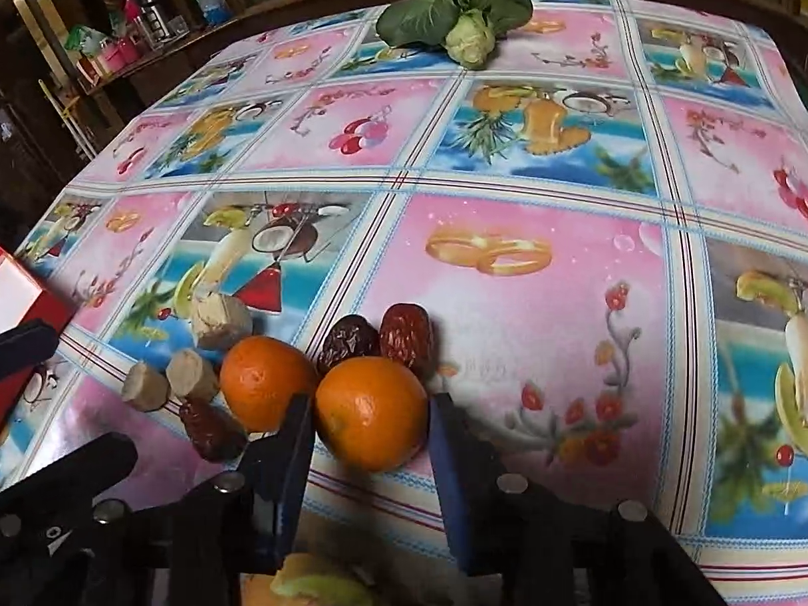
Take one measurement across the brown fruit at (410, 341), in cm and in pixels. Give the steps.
Physical span ≈ 1.8 cm
Edges: (379, 341), (433, 341)
Span in pixels = 433 - 379 = 54 px
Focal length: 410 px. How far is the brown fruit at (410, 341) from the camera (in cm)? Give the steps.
Distance = focal length * physical span / span in pixels = 410 * 1.8 / 54 = 13.7 cm
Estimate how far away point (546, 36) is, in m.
0.287
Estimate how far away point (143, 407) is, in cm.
15.9
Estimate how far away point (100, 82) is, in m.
1.425
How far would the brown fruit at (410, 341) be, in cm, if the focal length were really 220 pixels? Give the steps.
Distance = focal length * physical span / span in pixels = 220 * 1.8 / 54 = 7.3 cm
